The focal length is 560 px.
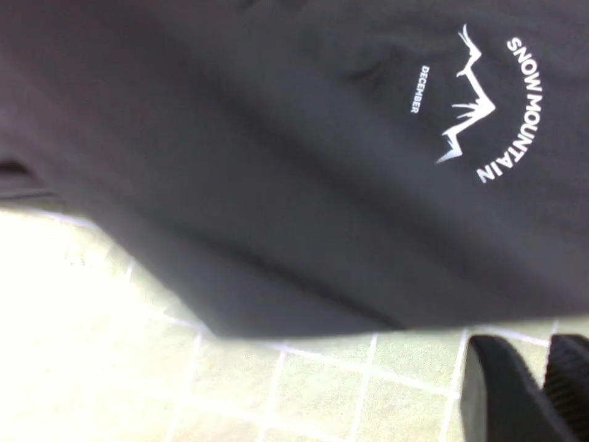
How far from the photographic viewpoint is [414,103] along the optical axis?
0.328 metres

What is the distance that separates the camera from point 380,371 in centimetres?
30.7

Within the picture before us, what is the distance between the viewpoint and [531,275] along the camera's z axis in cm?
30.8

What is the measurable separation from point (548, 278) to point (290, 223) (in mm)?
149

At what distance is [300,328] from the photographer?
12.26 inches

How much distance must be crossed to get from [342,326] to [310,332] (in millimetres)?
18

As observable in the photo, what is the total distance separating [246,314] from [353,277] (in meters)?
0.064

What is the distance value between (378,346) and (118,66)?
222mm

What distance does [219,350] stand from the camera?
31.4 cm

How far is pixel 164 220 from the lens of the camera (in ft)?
1.060

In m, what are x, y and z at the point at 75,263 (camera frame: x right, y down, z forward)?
(-0.124, 0.024, 0.326)

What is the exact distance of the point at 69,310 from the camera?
1.055 feet

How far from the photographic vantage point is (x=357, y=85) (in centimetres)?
33.2

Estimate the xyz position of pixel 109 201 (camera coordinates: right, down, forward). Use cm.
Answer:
(-10.6, -1.1, 32.7)

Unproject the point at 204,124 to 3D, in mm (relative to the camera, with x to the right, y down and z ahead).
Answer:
(-53, -56, 330)

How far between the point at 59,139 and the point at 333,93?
0.161 meters

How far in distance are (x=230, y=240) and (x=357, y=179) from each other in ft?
0.266

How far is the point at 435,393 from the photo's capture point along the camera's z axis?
0.303 m
